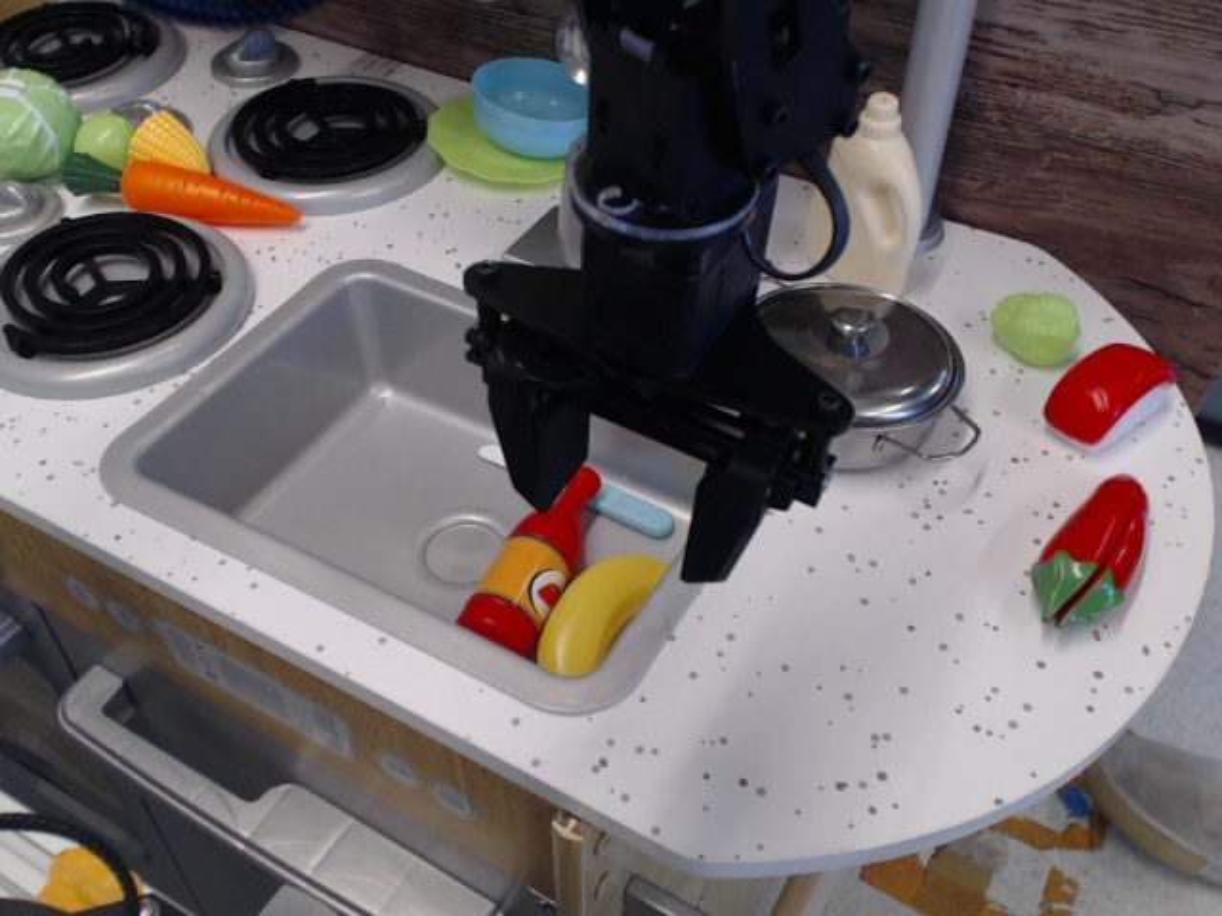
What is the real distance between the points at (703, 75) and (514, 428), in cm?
11.8
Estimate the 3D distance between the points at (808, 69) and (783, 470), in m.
0.096
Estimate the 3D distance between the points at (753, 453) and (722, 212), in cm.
6.2
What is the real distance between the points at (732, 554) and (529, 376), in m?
0.068
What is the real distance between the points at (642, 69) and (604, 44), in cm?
1.1
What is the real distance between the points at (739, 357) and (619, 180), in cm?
5.7
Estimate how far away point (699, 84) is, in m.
0.211
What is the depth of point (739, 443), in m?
0.275
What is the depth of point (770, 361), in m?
0.274
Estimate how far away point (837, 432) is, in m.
0.261
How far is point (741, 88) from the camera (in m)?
0.207
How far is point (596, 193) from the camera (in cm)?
23.9
